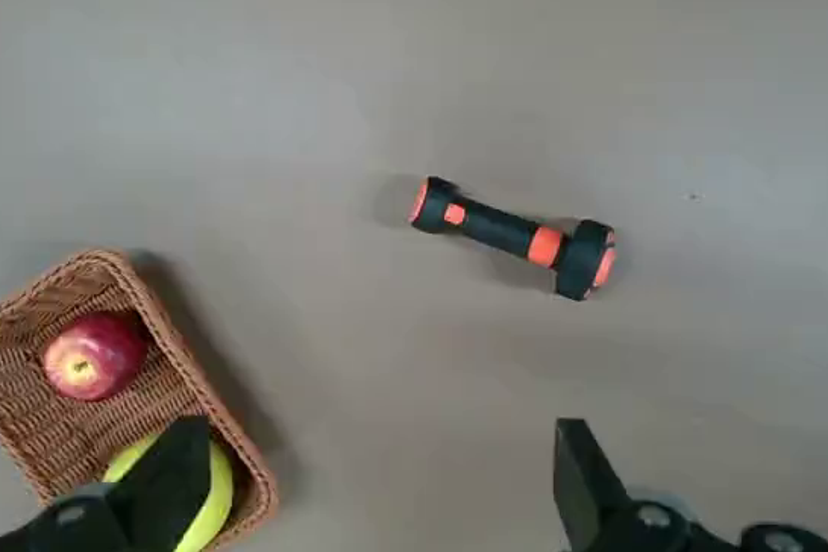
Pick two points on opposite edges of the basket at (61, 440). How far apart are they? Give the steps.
Physical span ≈ 19.0 cm
Edges: (29, 481), (198, 367)
Span in the image = √((198 − 29)² + (481 − 367)²) = 204 px
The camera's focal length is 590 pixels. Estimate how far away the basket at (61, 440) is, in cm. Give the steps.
Distance from the camera = focal length × physical span / span in the image = 590 × 19.0 / 204 = 55.0 cm
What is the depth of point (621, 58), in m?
0.542
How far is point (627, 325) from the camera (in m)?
0.566
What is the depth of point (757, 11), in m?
0.535
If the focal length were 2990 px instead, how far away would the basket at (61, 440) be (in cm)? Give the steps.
Distance from the camera = focal length × physical span / span in the image = 2990 × 19.0 / 204 = 278.5 cm
